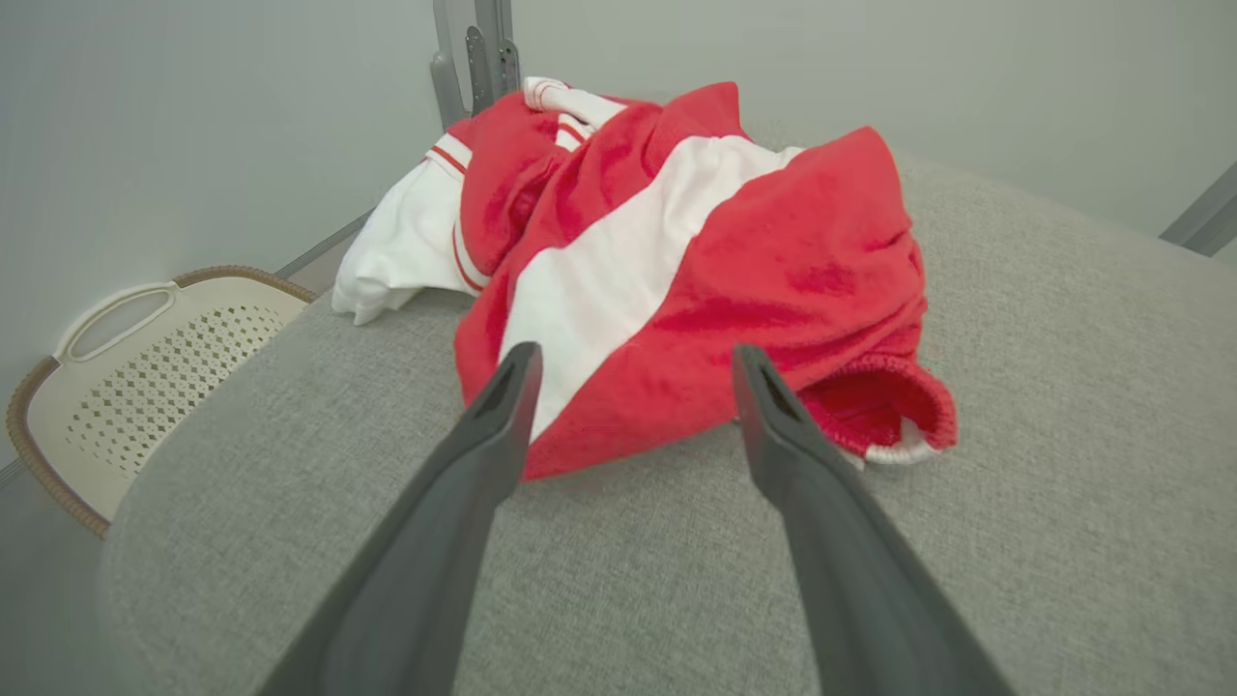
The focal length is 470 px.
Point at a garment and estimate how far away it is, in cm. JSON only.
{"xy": [774, 260], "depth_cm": 16.9}
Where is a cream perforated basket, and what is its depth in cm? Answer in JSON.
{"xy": [146, 366], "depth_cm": 46.9}
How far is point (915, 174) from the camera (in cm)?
33.0
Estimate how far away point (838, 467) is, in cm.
7.3
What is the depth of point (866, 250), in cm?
17.1
